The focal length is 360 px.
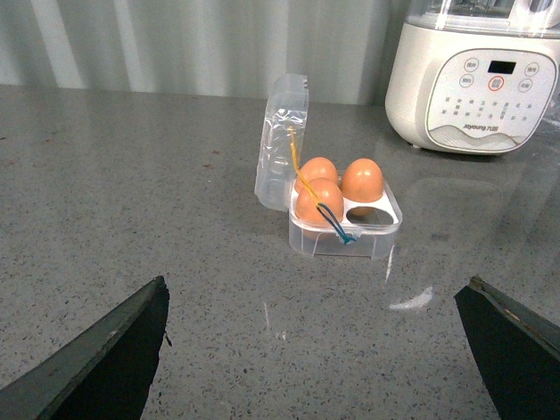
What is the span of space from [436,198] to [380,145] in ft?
0.530

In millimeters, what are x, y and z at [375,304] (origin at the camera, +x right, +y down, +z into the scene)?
(74, 74, 275)

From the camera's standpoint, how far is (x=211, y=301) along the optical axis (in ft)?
0.884

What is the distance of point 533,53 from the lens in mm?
431

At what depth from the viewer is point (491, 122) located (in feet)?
1.564

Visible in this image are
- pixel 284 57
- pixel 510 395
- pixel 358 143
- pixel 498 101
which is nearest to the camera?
pixel 510 395

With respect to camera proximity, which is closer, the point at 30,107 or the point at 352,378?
the point at 352,378

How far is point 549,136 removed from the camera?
63.5 cm

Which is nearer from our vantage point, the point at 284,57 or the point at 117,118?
the point at 117,118

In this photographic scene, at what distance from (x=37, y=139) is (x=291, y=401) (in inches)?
20.72

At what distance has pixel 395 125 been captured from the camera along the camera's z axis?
55.6cm

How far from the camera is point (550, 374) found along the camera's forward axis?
7.1 centimetres

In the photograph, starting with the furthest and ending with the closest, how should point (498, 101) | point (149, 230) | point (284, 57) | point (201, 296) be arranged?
point (284, 57)
point (498, 101)
point (149, 230)
point (201, 296)

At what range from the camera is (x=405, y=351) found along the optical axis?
239 millimetres

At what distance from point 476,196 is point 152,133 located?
0.473 meters

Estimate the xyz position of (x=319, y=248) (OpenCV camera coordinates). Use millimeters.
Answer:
(35, 34, 317)

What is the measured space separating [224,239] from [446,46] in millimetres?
371

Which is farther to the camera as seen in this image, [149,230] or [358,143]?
[358,143]

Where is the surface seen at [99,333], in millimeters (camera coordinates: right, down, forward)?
(-38, 26, 74)

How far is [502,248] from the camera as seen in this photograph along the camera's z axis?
1.137 ft

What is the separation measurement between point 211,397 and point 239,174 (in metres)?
0.291

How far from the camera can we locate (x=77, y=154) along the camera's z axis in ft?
1.584

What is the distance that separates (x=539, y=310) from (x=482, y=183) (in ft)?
0.753
